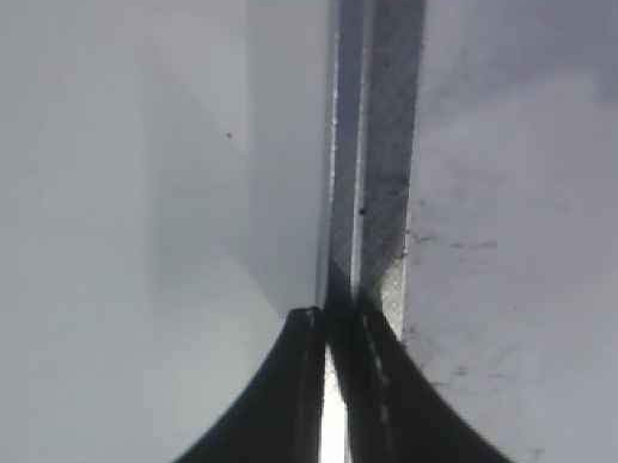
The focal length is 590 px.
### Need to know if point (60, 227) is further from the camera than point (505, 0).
Yes.

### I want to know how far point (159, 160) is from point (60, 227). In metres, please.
0.026 metres.

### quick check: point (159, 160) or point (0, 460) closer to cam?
Point (159, 160).

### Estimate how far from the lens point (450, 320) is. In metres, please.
0.123 metres.

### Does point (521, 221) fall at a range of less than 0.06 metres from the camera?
No.

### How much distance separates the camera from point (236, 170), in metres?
0.117 metres.

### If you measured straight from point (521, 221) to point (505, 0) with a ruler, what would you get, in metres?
0.042 metres.

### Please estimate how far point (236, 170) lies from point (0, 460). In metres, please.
0.091 metres.

